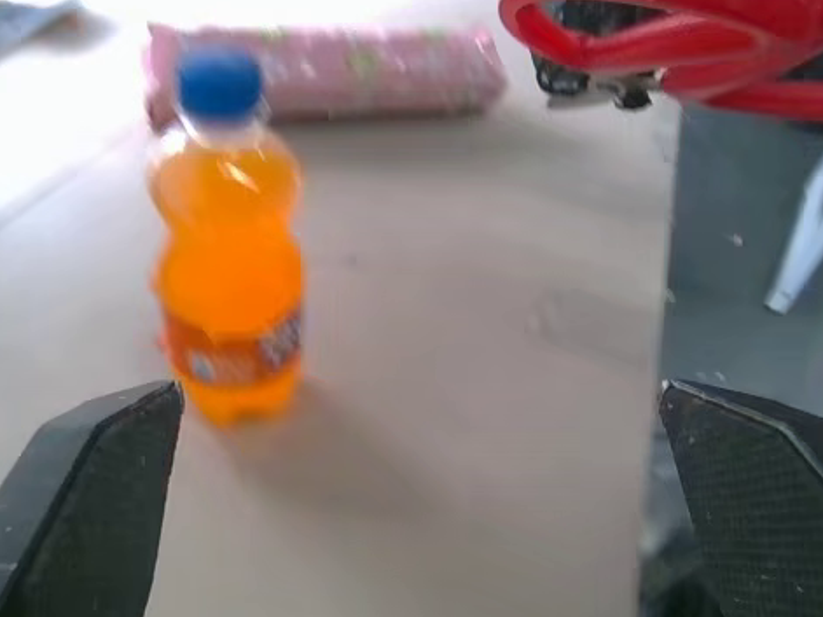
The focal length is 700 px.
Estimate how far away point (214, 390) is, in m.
0.292
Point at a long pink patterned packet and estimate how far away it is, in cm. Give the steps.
Position in the image: (324, 74)
Edge pixels: (325, 30), (325, 117)
Size in pixels = 117 - 30 = 87 px
True size ~ 5.8 cm
Depth = focal length * true size / size in pixels = 700 * 5.8 / 87 = 46.7 cm
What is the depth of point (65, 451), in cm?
7.2
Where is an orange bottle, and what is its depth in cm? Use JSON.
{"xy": [222, 172], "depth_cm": 23.2}
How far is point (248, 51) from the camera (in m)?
0.474
